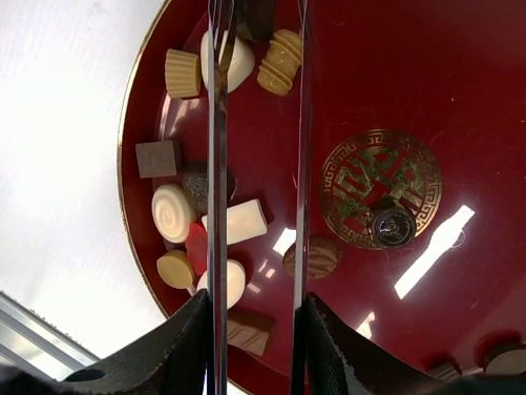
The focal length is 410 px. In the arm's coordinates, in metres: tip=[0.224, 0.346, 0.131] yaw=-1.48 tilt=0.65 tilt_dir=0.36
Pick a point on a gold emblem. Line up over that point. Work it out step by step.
Gold emblem: pixel (378, 163)
Going straight down, the gripper lands at: (295, 237)
Offset right in the picture ≈ 0.046 m
Offset up in the picture ≈ 0.046 m
Picture right, in the arm's axes = (cos(yaw), sin(yaw)) = (cos(-1.48), sin(-1.48)) = (0.091, -0.996)
Picture up, in the arm's axes = (-sin(yaw), cos(yaw)) = (0.996, 0.091)
Move = offset right · picture right + offset up · picture up = 0.046 · (0.091, -0.996) + 0.046 · (0.996, 0.091) = (0.050, -0.042) m
Goal = tip + move = (0.224, 0.346) + (0.050, -0.042) = (0.274, 0.304) m
Length of the move = √(0.050² + (-0.042)²) = 0.065 m
Lined up before the move (within 0.02 m)? 0.065 ≥ 0.02, so no
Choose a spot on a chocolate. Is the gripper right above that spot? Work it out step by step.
Chocolate: pixel (159, 158)
Going straight down, the gripper lands at: (295, 237)
Offset right in the picture ≈ -0.078 m
Offset up in the picture ≈ 0.047 m
Picture right, in the arm's axes = (cos(yaw), sin(yaw)) = (cos(-1.48), sin(-1.48)) = (0.091, -0.996)
Picture up, in the arm's axes = (-sin(yaw), cos(yaw)) = (0.996, 0.091)
Move = offset right · picture right + offset up · picture up = -0.078 · (0.091, -0.996) + 0.047 · (0.996, 0.091) = (0.040, 0.082) m
Goal = tip + move = (0.224, 0.346) + (0.040, 0.082) = (0.264, 0.428) m
Length of the move = √(0.040² + 0.082²) = 0.091 m
Lined up (within 0.02 m)? 0.091 ≥ 0.02, so no
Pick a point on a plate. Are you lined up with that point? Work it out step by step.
Plate: pixel (455, 107)
Going straight down, the gripper lands at: (295, 237)
Offset right in the picture ≈ 0.084 m
Offset up in the picture ≈ 0.076 m
Picture right, in the arm's axes = (cos(yaw), sin(yaw)) = (cos(-1.48), sin(-1.48)) = (0.091, -0.996)
Picture up, in the arm's axes = (-sin(yaw), cos(yaw)) = (0.996, 0.091)
Move = offset right · picture right + offset up · picture up = 0.084 · (0.091, -0.996) + 0.076 · (0.996, 0.091) = (0.083, -0.077) m
Goal = tip + move = (0.224, 0.346) + (0.083, -0.077) = (0.307, 0.269) m
Length of the move = √(0.083² + (-0.077)²) = 0.113 m
Lined up (within 0.02 m)? 0.113 ≥ 0.02, so no
